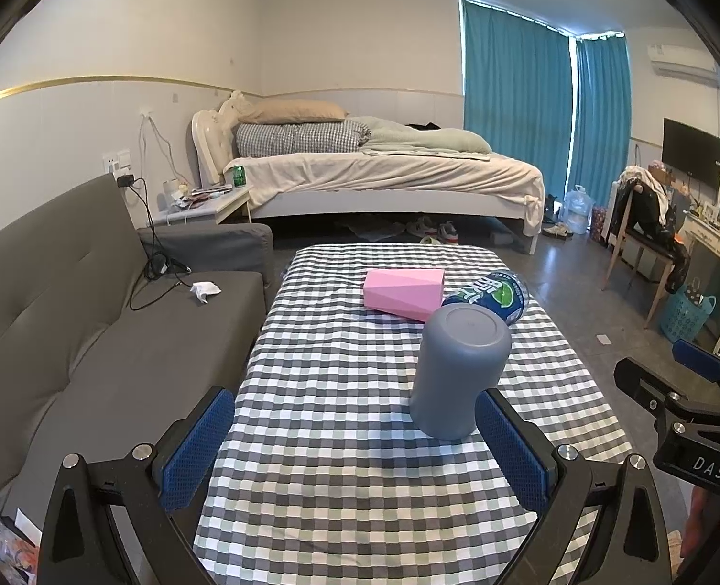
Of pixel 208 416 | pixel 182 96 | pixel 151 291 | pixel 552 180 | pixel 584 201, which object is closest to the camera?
pixel 208 416

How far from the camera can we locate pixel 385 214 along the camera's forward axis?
6.844 feet

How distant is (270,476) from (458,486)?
15.0cm

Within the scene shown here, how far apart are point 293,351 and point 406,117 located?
122.28 inches

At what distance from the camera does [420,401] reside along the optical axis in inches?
8.83

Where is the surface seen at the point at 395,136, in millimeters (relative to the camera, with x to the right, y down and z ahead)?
(270, -1174, 1972)

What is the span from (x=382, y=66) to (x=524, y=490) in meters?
3.371

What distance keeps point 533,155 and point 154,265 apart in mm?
3835

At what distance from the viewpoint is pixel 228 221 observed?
137.5 cm

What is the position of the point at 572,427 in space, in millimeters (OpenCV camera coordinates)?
(213, 131, 212)

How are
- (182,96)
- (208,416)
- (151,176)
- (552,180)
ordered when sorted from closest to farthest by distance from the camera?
(208,416)
(151,176)
(182,96)
(552,180)

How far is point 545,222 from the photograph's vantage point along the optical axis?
2403 millimetres

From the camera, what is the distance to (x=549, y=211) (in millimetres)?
2934

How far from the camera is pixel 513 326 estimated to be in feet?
1.164

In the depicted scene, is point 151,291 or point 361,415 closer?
point 361,415

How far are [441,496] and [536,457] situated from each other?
16.2 cm

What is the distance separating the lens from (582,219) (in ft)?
7.367

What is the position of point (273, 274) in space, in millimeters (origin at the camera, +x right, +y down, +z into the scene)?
(-307, -66, 1016)

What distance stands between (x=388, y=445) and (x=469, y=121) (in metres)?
3.431

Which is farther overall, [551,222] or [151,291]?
[551,222]

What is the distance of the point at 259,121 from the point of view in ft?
5.312

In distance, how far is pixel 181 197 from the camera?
1.119 m

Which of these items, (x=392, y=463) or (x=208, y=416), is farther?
(x=392, y=463)
